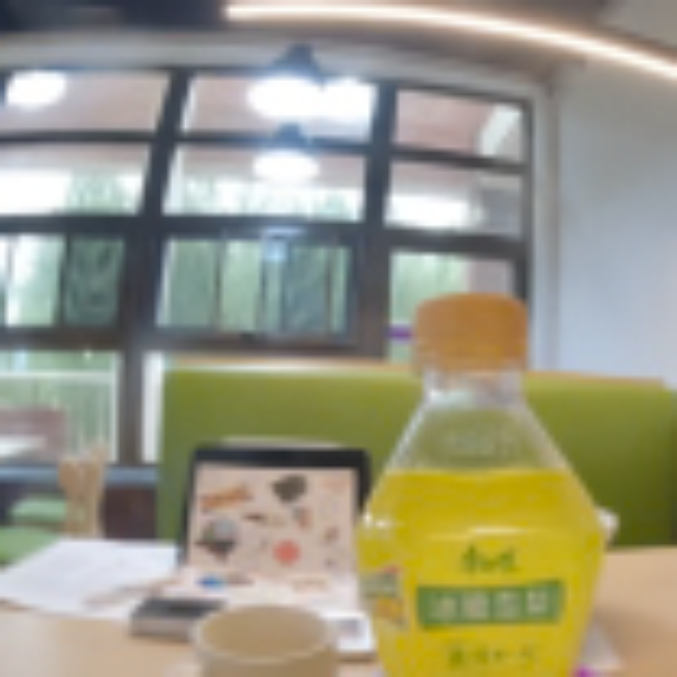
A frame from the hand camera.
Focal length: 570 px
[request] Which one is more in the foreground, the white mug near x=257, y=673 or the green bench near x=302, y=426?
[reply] The white mug is in front.
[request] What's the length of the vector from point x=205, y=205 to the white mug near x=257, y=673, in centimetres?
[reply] Around 301.3 centimetres.
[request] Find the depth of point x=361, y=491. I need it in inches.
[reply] Somewhere near 28.1 inches.
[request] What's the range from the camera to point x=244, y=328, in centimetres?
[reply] Somewhere near 300.8 centimetres.
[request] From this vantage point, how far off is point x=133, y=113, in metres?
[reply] Somewhere near 2.959 metres.
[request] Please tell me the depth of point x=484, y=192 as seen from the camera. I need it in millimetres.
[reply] It's roughly 3230 millimetres from the lens.
